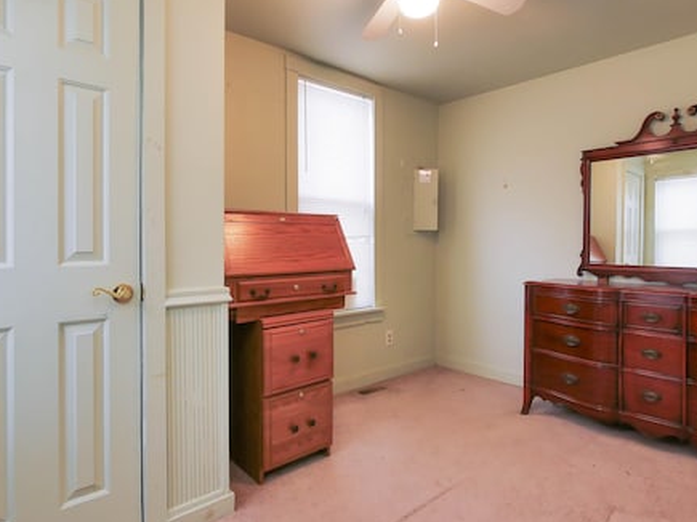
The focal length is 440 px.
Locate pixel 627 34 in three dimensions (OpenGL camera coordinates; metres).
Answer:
(1.70, 1.38, -2.62)

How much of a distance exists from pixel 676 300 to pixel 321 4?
8.08ft

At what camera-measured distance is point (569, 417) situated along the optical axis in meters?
2.88

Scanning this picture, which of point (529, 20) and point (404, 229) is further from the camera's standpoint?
point (404, 229)

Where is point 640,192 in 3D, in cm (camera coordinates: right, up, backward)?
(193, 45, -286)

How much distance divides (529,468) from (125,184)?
226 cm

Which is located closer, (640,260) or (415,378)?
(640,260)

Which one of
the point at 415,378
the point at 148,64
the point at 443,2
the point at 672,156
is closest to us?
the point at 148,64

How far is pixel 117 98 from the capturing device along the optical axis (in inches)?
62.0

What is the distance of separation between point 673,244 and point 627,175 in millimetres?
539

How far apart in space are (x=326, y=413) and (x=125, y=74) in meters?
1.80

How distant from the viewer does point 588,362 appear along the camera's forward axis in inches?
104

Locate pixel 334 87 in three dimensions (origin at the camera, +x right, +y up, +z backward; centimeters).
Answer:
(-10, 128, -326)

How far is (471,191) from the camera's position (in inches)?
150

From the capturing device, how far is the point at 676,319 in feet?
7.59

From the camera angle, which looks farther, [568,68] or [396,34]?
[568,68]

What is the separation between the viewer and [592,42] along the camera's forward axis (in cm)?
273

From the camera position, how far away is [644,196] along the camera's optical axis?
9.31 ft

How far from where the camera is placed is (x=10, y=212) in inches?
55.1

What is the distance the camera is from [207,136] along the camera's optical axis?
1791 millimetres

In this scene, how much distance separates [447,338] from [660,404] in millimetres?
1839

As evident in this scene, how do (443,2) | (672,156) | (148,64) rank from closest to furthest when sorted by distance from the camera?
1. (148,64)
2. (443,2)
3. (672,156)

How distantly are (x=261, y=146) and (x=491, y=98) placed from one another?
200 cm
